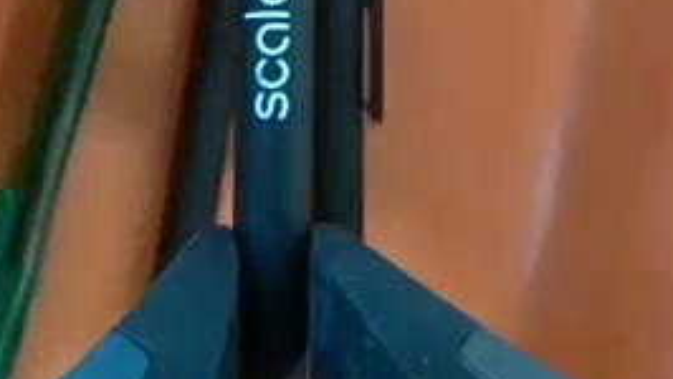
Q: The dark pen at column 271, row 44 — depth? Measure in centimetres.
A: 9.6 cm
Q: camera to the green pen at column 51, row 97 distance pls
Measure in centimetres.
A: 13.3 cm
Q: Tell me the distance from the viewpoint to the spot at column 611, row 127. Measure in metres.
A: 0.181 m
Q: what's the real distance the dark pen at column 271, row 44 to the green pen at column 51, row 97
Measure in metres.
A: 0.054 m
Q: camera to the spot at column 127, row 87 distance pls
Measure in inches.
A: 5.8 in
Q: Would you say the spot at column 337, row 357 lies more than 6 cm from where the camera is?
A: yes
